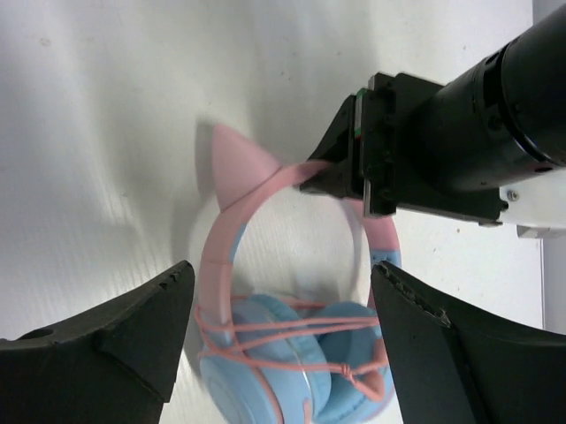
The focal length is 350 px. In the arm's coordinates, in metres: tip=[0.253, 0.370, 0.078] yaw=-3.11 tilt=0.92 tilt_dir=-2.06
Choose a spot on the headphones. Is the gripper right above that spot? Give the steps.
Headphones: at (292, 349)
Going straight down, the gripper lands at: (232, 254)
Offset right in the picture ≈ 0.020 m
Offset up in the picture ≈ -0.049 m
Picture right, in the arm's axes = (cos(yaw), sin(yaw)) = (cos(-3.11), sin(-3.11)) = (-1.000, -0.032)
Picture up, in the arm's axes = (-sin(yaw), cos(yaw)) = (0.032, -1.000)
Move = offset right × picture right + offset up × picture up = 0.020 × (-1.000, -0.032) + (-0.049) × (0.032, -1.000) = (-0.022, 0.048) m
Goal = tip + move = (0.253, 0.370) + (-0.022, 0.048) = (0.231, 0.418) m
Distance to move = √((-0.022)² + 0.048²) = 0.053 m
Lined up (within 0.02 m)? 0.053 ≥ 0.02, so no
